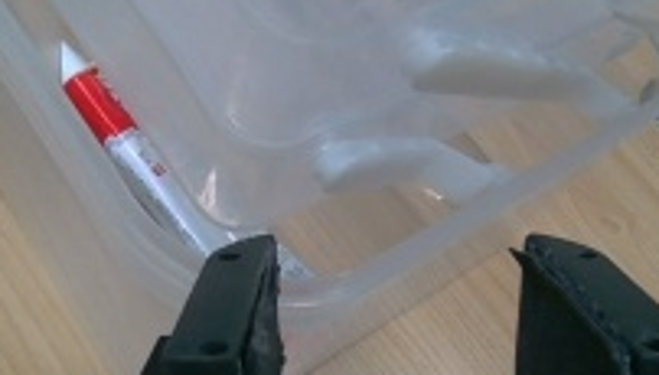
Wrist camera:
the point at (30,17) distance from viewpoint: 0.267 m
the point at (520,145) vs the point at (145,138) closest: the point at (145,138)
the point at (92,360) range from camera: 0.209 m
the point at (513,272) z-depth: 0.275 m
dist the point at (1,161) to the point at (30,17): 0.063 m
